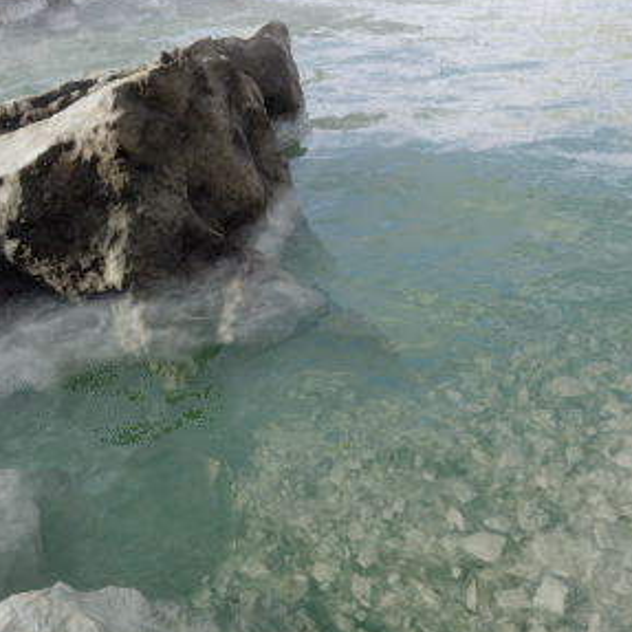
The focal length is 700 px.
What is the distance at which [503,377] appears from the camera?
5.60 m

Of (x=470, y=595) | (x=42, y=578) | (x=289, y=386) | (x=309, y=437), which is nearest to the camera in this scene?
(x=42, y=578)

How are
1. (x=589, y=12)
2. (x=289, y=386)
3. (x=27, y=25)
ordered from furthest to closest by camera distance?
1. (x=589, y=12)
2. (x=27, y=25)
3. (x=289, y=386)

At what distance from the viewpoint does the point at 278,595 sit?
3920 millimetres

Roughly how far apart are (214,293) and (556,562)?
8.76 ft

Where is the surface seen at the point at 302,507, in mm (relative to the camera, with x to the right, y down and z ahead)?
(-106, 1294, 4700)

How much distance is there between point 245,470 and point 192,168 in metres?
2.15

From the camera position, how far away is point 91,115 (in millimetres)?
3982

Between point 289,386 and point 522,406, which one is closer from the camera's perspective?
point 522,406

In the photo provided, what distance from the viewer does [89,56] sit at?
13.4 metres

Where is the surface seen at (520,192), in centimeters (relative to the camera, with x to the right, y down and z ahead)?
(235, -143, 862)

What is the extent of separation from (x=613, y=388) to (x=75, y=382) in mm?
3874

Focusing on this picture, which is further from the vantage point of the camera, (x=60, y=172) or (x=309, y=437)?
(x=309, y=437)

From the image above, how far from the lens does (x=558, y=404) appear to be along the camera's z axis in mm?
5255

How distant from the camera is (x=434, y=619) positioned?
395 centimetres

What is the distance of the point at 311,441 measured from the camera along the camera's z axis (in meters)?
5.23

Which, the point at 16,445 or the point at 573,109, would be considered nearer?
the point at 16,445

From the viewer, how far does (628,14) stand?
53.6 feet

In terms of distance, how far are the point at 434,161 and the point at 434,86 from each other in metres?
3.15

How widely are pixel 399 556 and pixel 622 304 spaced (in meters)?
3.27

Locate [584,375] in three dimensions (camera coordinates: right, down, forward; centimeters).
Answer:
(198, 46, 551)

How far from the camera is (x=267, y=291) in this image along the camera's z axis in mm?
4913

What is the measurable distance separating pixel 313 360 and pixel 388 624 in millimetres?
2298
